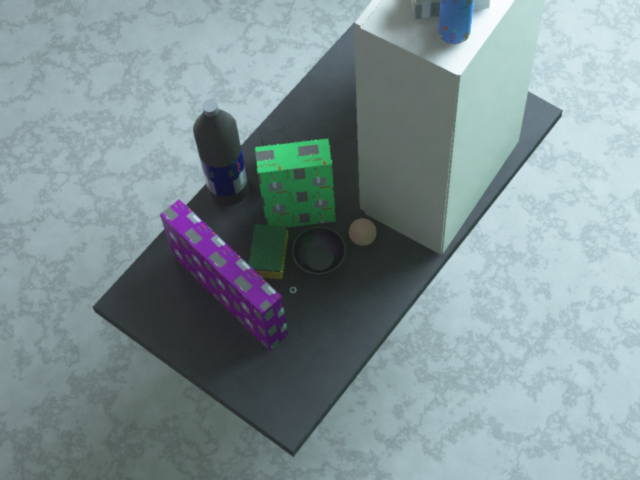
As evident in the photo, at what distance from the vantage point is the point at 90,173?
3371 millimetres

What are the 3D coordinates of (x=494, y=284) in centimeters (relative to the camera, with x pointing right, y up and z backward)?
(46.8, -11.9, -314.4)

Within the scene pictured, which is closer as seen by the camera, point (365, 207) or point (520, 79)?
point (520, 79)

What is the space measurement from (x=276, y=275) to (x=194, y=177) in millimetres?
1008

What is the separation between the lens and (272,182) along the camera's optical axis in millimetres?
2317

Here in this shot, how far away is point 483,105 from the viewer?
2.123 metres

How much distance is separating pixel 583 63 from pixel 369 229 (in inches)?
53.48

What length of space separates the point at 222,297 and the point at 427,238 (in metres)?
0.437

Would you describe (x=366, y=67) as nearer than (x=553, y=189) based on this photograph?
Yes

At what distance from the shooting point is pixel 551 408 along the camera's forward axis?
2.971m

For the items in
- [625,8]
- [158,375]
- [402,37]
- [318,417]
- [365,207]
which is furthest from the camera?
[625,8]

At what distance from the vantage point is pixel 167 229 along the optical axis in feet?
7.663

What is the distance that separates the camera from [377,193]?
2.381 meters

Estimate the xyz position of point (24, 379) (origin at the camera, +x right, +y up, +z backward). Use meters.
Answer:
(-0.775, -0.366, -3.075)

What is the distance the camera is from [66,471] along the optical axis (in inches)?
116.17

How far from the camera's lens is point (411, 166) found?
221.3 centimetres

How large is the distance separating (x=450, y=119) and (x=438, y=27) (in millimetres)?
163
